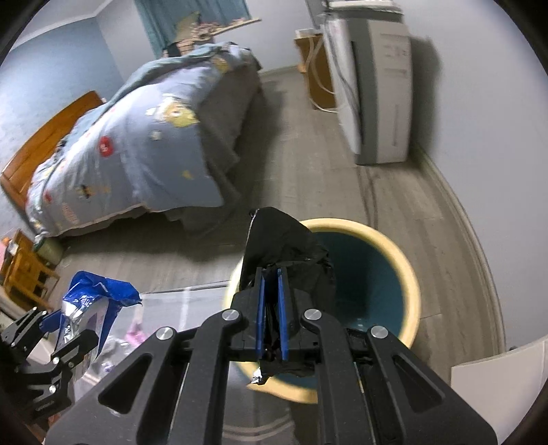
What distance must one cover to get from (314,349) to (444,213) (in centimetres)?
72.3

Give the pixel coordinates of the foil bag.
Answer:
(92,297)

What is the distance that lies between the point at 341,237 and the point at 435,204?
0.520m

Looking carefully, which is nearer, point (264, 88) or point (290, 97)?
point (290, 97)

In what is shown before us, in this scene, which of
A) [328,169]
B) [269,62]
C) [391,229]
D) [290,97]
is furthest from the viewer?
[269,62]

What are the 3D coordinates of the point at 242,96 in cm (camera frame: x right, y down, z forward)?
(-17.5, -77.8, 111.0)

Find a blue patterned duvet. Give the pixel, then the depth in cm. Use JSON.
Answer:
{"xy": [144, 143], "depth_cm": 45.7}

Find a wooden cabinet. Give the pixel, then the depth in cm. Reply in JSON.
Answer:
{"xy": [315, 68], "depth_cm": 96.5}

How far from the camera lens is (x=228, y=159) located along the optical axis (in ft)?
2.540

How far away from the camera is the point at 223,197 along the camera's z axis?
0.696 meters

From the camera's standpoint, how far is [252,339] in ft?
0.224

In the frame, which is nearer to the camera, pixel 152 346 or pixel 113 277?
pixel 152 346

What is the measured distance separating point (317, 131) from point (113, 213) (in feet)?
3.376

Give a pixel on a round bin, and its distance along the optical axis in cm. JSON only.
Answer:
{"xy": [409, 274], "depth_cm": 22.4}

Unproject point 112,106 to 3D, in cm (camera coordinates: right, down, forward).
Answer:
(-61.5, -45.5, 54.3)

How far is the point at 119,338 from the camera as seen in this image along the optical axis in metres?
0.306

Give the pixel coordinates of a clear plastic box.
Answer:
[164, 318]

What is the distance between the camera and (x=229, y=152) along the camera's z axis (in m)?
0.769

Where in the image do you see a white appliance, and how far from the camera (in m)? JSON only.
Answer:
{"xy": [380, 85], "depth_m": 0.499}

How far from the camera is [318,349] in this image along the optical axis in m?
0.062

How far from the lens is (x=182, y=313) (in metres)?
0.313

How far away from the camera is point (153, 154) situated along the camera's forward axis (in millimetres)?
470

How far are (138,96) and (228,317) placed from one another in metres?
0.692
